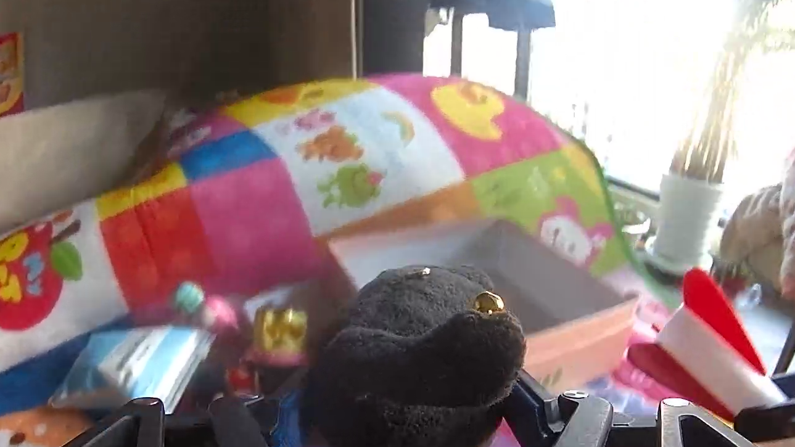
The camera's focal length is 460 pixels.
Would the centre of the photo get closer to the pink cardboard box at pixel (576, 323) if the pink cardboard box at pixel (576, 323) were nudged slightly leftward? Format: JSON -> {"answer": "yes"}
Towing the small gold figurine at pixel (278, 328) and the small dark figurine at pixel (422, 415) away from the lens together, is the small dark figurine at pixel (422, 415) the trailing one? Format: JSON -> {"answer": "yes"}
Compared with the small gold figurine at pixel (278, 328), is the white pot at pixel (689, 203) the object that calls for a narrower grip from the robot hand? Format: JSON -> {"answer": "no"}
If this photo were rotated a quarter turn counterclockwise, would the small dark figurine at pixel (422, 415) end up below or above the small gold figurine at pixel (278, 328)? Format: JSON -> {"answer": "above"}
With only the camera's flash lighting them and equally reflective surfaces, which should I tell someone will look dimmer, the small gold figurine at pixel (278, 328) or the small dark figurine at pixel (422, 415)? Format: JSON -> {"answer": "the small gold figurine"}
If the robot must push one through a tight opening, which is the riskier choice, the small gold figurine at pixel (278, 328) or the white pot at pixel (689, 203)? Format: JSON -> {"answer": "the white pot"}
